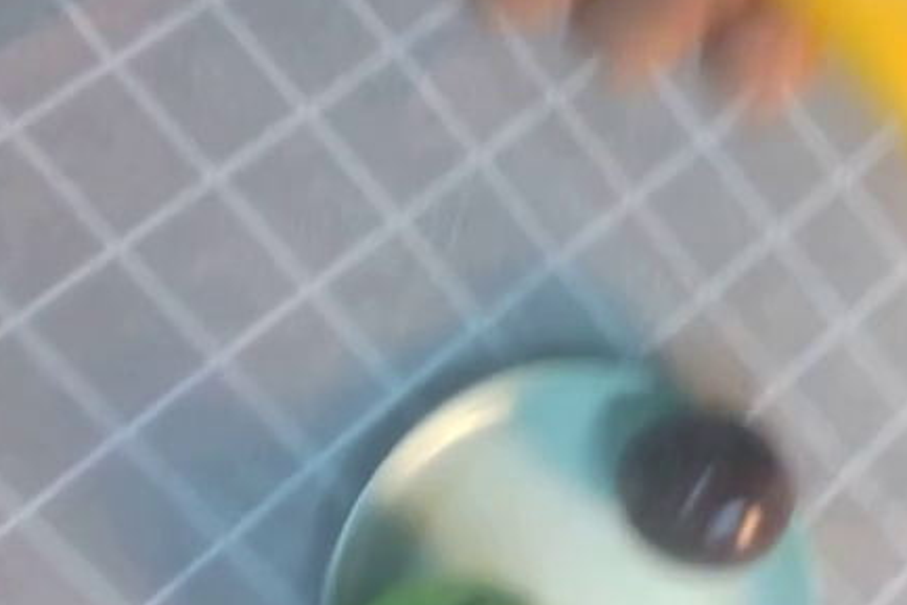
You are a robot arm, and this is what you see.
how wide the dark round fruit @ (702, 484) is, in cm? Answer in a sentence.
The estimated width of the dark round fruit @ (702, 484) is 6.2 cm.
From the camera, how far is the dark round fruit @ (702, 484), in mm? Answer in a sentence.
The dark round fruit @ (702, 484) appears at a camera distance of 431 mm.
